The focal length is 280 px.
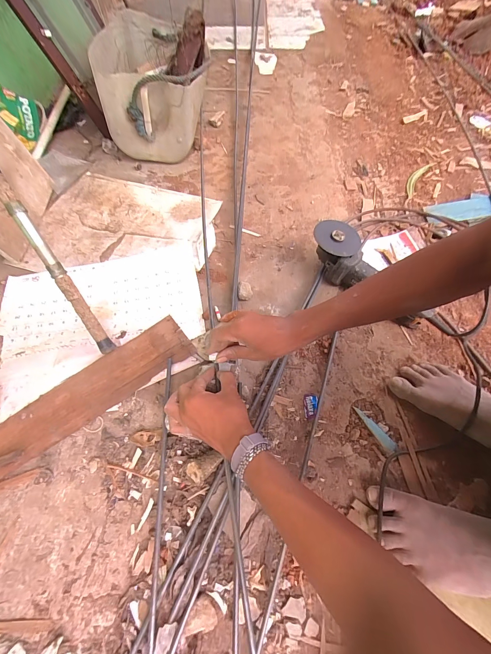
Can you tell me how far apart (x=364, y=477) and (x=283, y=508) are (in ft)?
0.793

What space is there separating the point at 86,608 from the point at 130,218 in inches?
30.57

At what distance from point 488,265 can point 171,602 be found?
572 millimetres

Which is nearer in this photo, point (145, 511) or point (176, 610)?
point (176, 610)

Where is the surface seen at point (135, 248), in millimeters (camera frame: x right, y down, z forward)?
(-261, -184, 670)

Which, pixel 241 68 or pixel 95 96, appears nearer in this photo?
pixel 95 96

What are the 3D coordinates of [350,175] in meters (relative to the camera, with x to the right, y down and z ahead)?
(0.329, -0.474, 0.889)

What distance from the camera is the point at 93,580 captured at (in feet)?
1.237

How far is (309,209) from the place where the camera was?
761 millimetres

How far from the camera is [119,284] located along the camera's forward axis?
635mm

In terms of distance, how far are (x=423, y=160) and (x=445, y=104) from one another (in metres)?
0.493

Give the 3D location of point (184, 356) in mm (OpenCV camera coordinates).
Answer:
(-120, 59, 544)

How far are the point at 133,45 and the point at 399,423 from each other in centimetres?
116.6

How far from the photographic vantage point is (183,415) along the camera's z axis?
1.272 feet

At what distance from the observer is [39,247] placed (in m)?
0.473

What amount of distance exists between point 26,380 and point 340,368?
0.593m

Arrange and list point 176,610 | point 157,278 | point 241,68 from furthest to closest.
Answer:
point 241,68 > point 157,278 > point 176,610

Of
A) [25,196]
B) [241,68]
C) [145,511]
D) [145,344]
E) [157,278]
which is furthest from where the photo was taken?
[241,68]

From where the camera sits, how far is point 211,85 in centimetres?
106.5

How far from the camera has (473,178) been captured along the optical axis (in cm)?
89.3

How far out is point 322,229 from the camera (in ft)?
1.895

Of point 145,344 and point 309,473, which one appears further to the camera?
point 145,344

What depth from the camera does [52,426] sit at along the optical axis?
1.542ft
